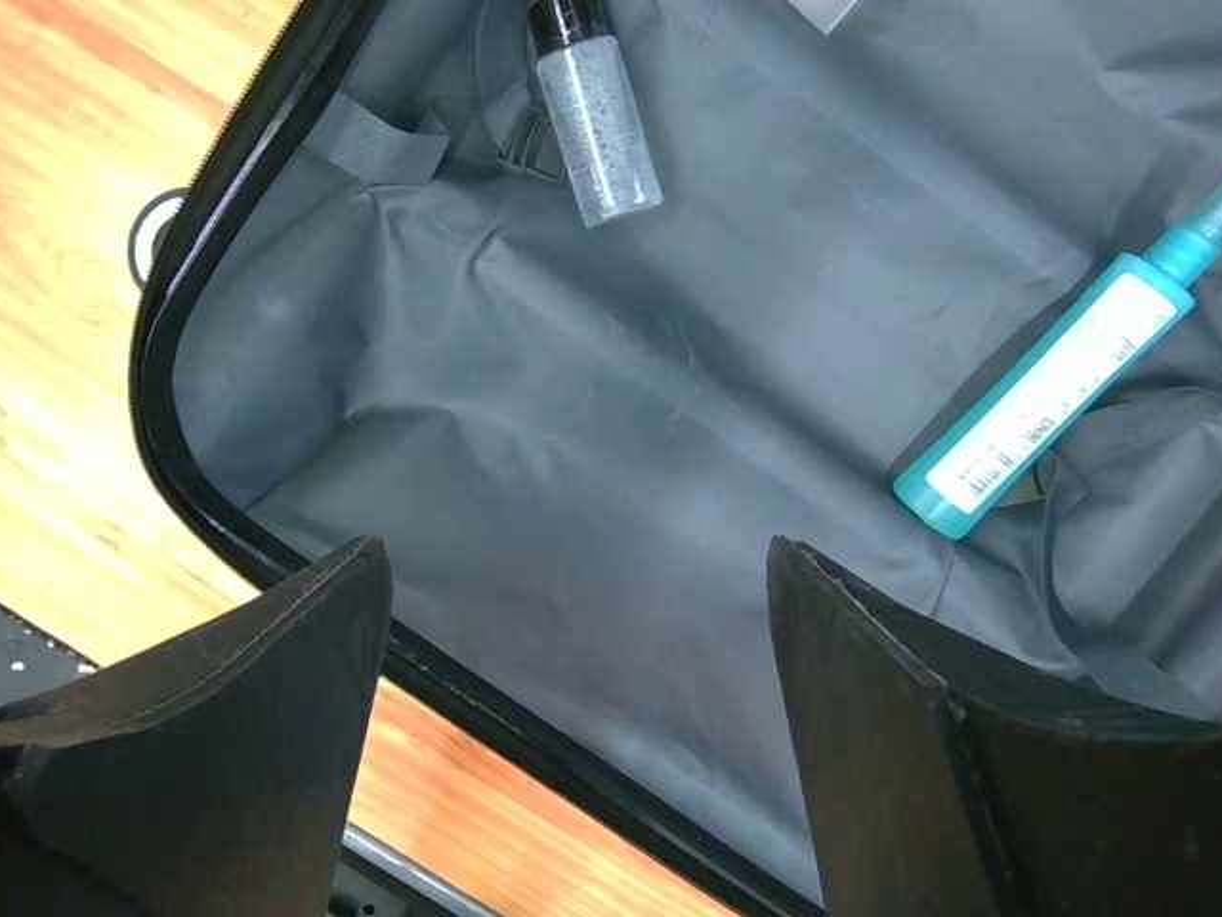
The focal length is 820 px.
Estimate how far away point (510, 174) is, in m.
0.36
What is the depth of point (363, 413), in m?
0.37
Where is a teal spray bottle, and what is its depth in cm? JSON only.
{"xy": [1137, 300], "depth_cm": 31.6}
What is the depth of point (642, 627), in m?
0.36
